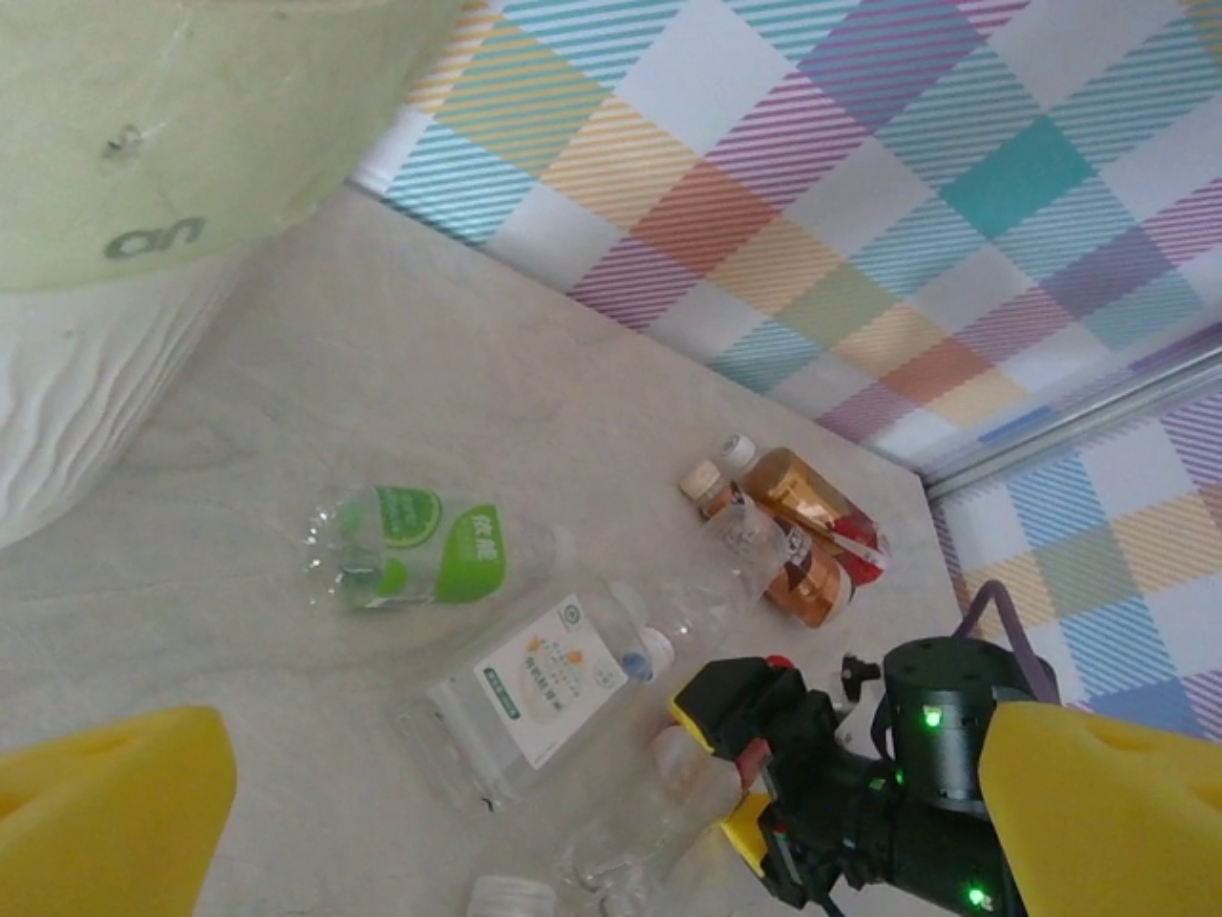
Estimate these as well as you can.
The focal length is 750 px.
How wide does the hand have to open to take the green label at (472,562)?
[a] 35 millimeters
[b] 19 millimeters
[a] 35 millimeters

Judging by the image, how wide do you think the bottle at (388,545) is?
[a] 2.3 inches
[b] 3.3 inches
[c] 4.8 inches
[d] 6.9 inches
[a] 2.3 inches

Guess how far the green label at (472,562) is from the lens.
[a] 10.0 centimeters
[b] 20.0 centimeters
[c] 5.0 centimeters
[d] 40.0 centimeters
[d] 40.0 centimeters

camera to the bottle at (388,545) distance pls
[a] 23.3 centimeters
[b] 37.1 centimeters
[b] 37.1 centimeters

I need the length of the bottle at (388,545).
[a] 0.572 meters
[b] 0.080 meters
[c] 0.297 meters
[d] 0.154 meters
[d] 0.154 meters

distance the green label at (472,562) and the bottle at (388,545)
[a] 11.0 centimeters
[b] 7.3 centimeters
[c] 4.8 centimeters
[c] 4.8 centimeters

